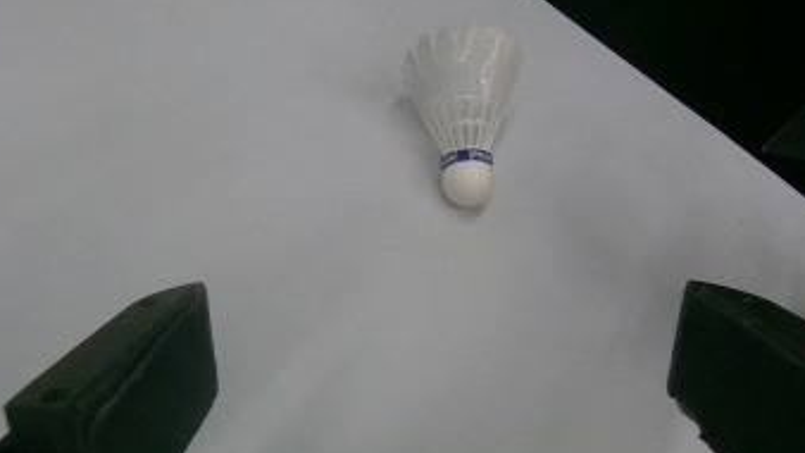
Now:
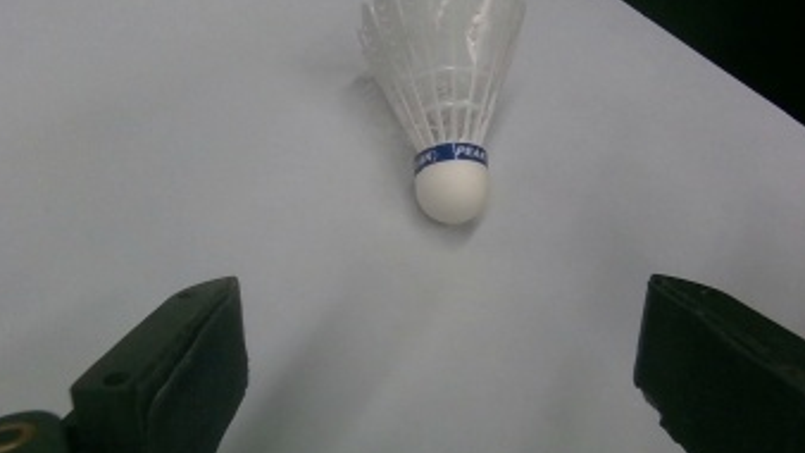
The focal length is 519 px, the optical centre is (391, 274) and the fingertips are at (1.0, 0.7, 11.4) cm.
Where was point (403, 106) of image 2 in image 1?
[434, 122]
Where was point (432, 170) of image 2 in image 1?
[453, 167]
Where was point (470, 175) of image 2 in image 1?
[480, 171]
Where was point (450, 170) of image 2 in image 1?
[466, 168]
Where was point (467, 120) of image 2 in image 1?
[480, 133]
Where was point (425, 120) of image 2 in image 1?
[449, 132]
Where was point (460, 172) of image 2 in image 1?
[473, 169]
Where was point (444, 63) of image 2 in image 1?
[464, 93]
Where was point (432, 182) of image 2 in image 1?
[453, 176]
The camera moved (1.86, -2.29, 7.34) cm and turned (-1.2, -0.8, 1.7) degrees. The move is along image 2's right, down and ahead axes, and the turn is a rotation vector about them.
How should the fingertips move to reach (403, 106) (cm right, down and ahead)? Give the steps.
Same point in image 1: (434, 122)
Lens distortion: small
Corrected for the turn = (434, 122) rotated by (1.2, 0.8, -1.7) degrees = (437, 109)
Shift in x = 437 − 403 = 34 px
Pixels from centre = 437 − 391 = 46 px
Depth = (focal length × move right − pixels from centre × move ahead) / shift = (519 × 1.86 − 46 × 7.34) / 34 = (965.34 − 337.64) / 34 = 627.7 / 34 = 18.5 cm
Right of the camera = (x − centre x) × depth / focal length = (403 − 391) × 18.5 / 519 = 0.4 cm
Down from the camera = (y − centre y) × depth / focal length = (106 − 274) × 18.5 / 519 = -6.0 cm
Offset = (right, down, depth) − fingertips = (0.4, -6.0, 18.5) − (1.0, 0.7, 11.4) = (-0.6, -6.7, 7.1) cm
Between the fingers? no
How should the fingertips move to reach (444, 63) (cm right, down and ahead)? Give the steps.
Same point in image 1: (464, 93)
Lens distortion: small, but the parallax is too slight for a reliable depth
Depth by eye ≈ 17.4 cm
Right of the camera = (x − centre x) × depth / focal length = (444 − 391) × 17.4 / 519 = 1.8 cm
Down from the camera = (y − centre y) × depth / focal length = (63 − 274) × 17.4 / 519 = -7.1 cm
Offset = (right, down, depth) − fingertips = (1.8, -7.1, 17.4) − (1.0, 0.7, 11.4) = (0.8, -7.8, 6.0) cm
Between the fingers? no
